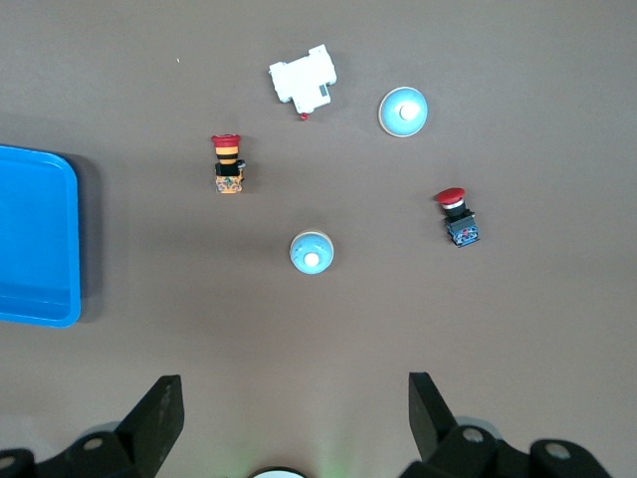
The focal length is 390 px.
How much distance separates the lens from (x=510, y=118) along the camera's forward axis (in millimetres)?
514

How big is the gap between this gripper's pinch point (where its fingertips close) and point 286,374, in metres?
0.499

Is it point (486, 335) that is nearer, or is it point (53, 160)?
point (53, 160)

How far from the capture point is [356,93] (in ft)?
1.675

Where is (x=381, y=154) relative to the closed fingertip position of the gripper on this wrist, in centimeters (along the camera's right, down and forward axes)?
(9.5, -17.8, 36.8)

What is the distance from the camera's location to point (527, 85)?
0.502 m

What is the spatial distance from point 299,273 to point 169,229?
0.664ft

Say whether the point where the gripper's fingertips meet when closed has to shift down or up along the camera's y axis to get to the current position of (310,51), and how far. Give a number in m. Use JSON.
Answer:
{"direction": "up", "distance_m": 0.291}

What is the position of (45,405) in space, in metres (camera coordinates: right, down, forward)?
(-0.478, 0.287, 0.662)

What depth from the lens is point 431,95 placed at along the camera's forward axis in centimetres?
50.9

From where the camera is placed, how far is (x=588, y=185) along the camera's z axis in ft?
1.760

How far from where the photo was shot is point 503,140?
523 mm

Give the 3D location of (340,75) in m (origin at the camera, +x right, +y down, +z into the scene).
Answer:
(0.026, -0.217, 0.505)

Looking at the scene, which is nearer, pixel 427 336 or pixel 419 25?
pixel 419 25

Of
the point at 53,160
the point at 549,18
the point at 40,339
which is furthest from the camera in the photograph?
the point at 40,339

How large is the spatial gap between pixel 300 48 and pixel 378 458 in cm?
67.4

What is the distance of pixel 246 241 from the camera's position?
0.571 m

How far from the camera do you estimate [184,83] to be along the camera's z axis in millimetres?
511

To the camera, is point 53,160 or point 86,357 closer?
point 53,160

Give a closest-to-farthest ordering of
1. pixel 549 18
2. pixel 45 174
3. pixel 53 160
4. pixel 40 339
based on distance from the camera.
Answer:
pixel 549 18 < pixel 53 160 < pixel 45 174 < pixel 40 339

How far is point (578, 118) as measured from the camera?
512 mm

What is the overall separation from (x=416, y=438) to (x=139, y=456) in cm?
9.0

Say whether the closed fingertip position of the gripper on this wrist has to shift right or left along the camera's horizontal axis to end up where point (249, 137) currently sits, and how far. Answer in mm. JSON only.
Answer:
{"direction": "left", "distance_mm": 88}

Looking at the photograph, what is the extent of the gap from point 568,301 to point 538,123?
0.899 ft

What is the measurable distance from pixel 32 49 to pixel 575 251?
804mm

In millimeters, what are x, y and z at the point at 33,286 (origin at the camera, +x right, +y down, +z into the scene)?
(-450, 72, 597)

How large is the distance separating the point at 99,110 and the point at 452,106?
480 millimetres
